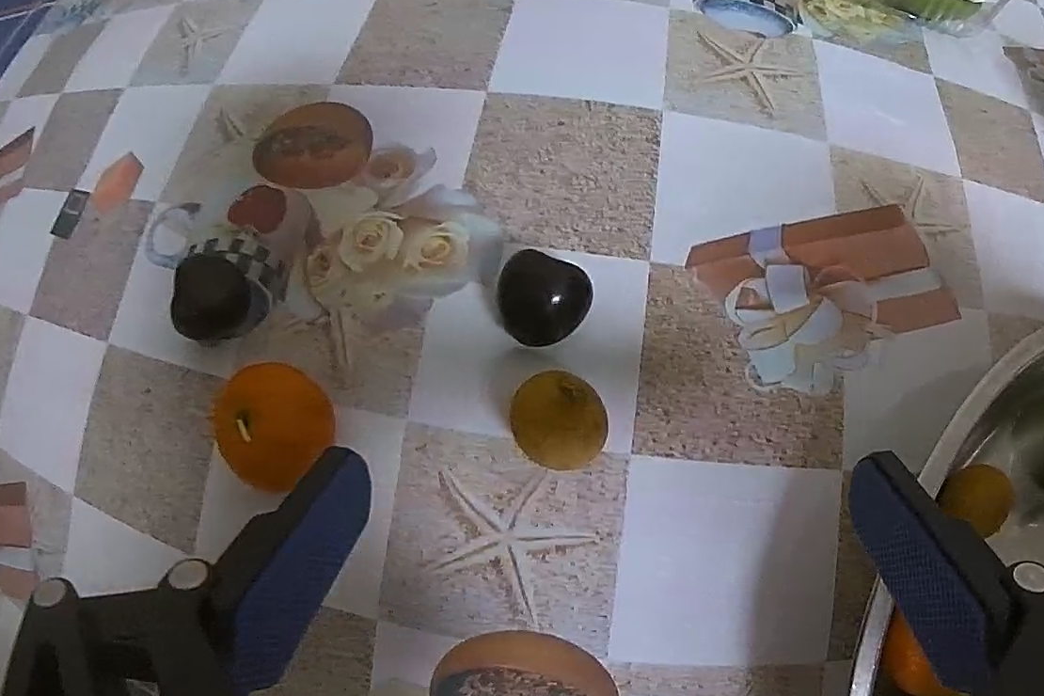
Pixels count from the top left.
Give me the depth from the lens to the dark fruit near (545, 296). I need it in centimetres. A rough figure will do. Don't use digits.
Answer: Sixteen centimetres
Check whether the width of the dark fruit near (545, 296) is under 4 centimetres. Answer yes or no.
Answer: Yes
